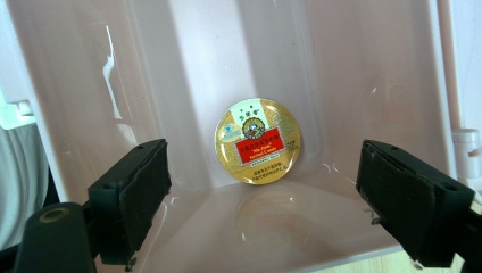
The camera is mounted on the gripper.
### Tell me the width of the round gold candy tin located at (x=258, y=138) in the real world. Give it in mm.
69mm.

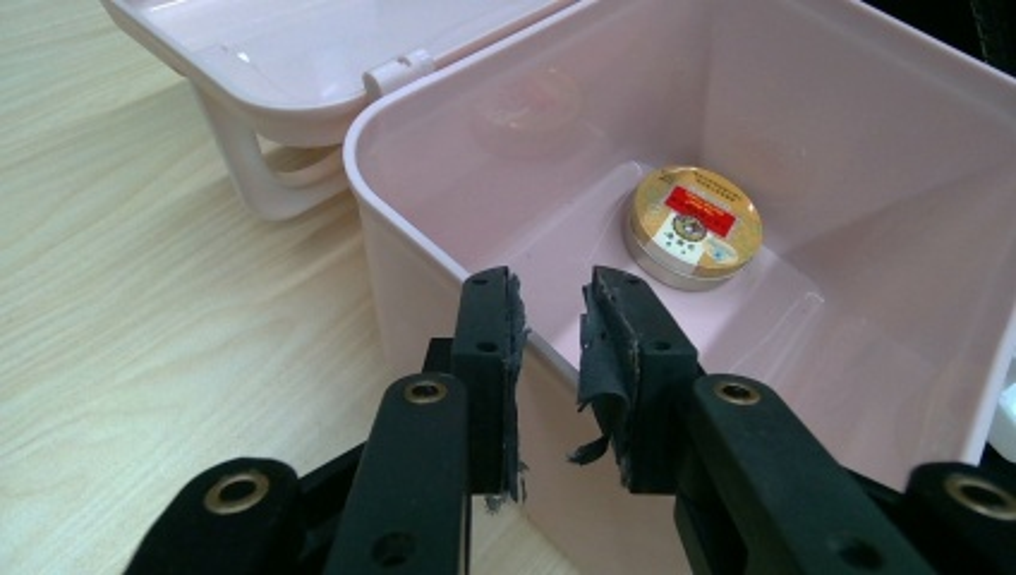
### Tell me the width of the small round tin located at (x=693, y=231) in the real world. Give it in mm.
68mm.

